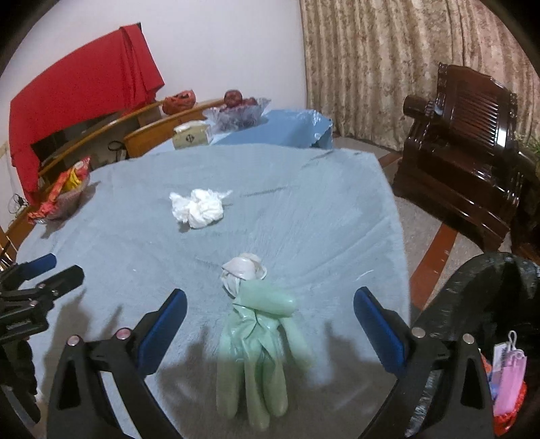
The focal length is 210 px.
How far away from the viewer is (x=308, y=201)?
0.933ft

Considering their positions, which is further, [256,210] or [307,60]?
[307,60]

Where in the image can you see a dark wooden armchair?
(466,152)

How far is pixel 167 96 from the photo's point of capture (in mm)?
1266

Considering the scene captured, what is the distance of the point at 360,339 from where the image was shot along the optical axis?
127 millimetres

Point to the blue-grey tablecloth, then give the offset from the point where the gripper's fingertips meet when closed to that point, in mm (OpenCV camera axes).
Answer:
(287,209), offset (22, -64, 149)

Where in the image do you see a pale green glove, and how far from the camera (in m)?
(260, 341), 0.134 m

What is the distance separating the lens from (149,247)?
26.0 cm

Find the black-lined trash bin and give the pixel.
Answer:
(489,321)

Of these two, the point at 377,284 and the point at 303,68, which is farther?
the point at 303,68

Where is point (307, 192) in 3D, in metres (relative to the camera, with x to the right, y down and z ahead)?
(0.056, -0.056, 0.302)

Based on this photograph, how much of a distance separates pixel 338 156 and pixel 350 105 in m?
1.935

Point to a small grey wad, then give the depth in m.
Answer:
(241,275), 0.179 m

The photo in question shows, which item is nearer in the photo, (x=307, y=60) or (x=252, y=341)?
(x=252, y=341)

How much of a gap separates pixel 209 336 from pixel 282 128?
2.120 ft

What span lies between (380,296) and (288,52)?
2523 millimetres

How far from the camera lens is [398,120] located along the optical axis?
1474mm

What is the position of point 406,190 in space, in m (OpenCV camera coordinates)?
(0.813, -0.235, 1.029)

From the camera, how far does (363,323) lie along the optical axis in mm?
91

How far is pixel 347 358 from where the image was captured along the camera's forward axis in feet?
0.394

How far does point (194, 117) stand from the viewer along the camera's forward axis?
119.4cm

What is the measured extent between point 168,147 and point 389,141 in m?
1.948
